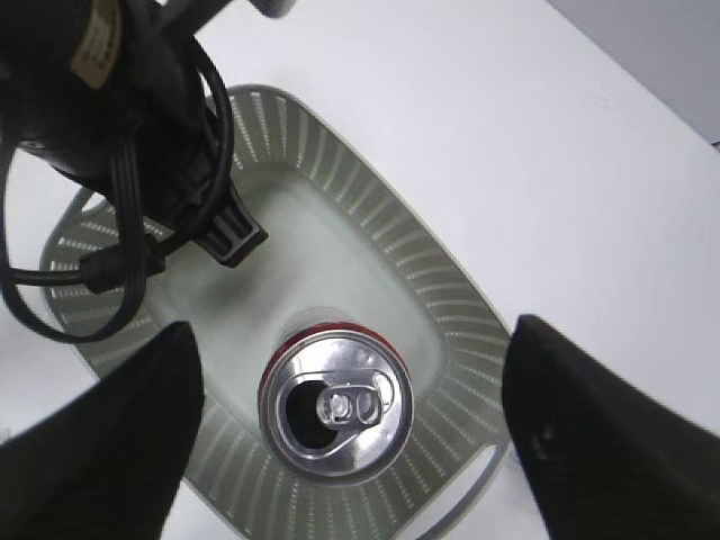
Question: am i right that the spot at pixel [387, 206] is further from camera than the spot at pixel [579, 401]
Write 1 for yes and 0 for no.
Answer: 1

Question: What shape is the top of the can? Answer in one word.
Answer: Round

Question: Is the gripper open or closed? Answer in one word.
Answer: Open

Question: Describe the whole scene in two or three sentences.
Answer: A drink can with its top opened stands in a grey-green basket with ribbed sides, which rests on a white surface. Dark, blurry gripper fingers show at the lower left and lower right. A black device with a looped cable fills the upper left of the view.

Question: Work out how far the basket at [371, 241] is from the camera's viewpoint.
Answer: about 362 millimetres

